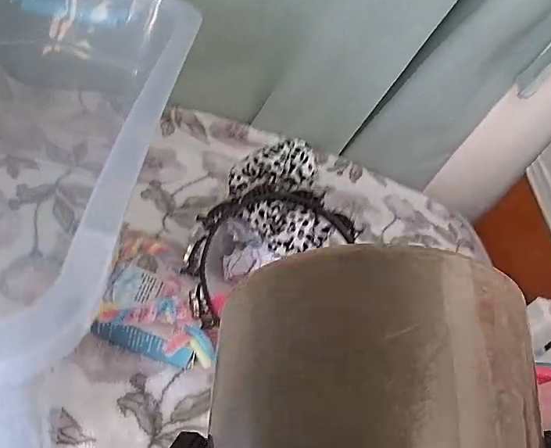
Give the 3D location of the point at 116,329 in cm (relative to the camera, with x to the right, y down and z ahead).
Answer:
(-9.8, 5.9, 27.5)

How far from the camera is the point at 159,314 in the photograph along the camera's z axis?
0.898ft

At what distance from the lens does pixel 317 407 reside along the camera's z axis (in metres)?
0.08

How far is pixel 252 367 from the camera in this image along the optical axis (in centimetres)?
9.2

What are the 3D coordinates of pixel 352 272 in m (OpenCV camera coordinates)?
(0.015, 0.009, 0.090)

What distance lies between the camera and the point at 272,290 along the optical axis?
9.7 centimetres

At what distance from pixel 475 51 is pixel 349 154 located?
0.587 feet

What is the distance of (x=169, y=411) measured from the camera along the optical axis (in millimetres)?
258

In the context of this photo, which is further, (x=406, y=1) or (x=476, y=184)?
(x=476, y=184)

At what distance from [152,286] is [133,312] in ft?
0.06

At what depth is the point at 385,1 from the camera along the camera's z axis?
379mm

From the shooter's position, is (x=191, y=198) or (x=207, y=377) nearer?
(x=207, y=377)

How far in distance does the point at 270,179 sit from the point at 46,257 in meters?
0.16

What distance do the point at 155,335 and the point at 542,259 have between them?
38.8 centimetres

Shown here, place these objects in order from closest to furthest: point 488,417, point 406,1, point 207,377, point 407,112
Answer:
point 488,417 < point 207,377 < point 406,1 < point 407,112

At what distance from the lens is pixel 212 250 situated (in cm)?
35.9

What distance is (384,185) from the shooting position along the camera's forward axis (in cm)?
53.8

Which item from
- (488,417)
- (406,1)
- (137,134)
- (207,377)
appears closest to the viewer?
(488,417)

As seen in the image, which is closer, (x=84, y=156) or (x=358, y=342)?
(x=358, y=342)

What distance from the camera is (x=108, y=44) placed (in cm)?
31.5

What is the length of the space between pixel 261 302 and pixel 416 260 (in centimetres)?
3.3

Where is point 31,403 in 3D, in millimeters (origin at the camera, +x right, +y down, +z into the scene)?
(-88, 57, 144)

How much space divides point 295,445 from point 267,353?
0.02 m
